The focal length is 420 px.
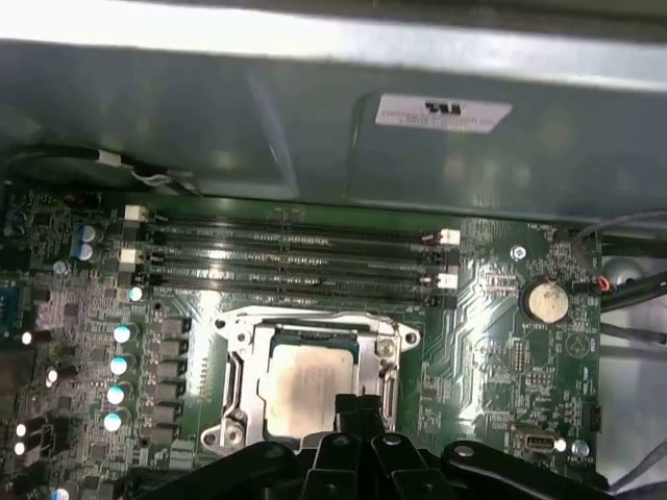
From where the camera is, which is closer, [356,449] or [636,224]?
[356,449]

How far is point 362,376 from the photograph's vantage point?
195 millimetres

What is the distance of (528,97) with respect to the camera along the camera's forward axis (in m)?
0.088

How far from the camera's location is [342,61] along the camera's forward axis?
0.061 metres

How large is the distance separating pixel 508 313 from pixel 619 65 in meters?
0.163

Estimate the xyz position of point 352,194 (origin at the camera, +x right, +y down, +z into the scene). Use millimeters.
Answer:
(10, -28, 192)

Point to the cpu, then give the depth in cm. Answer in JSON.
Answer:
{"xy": [307, 380], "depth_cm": 19.5}

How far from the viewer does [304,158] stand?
0.476 feet

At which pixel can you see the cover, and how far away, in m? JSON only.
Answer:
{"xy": [314, 326], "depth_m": 0.201}

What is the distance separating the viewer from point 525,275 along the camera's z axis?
0.208m

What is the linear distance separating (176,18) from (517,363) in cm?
20.5

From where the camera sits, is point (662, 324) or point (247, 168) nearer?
point (247, 168)

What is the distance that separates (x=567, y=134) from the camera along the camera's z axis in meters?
0.106

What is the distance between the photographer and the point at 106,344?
202mm

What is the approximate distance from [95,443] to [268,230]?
133 millimetres

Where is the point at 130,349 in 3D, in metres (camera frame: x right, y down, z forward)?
(-0.098, 0.047, 0.202)

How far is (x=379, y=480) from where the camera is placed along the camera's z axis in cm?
10.2

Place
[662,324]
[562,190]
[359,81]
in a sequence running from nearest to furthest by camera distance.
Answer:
[359,81]
[562,190]
[662,324]

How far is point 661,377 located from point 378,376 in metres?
0.156
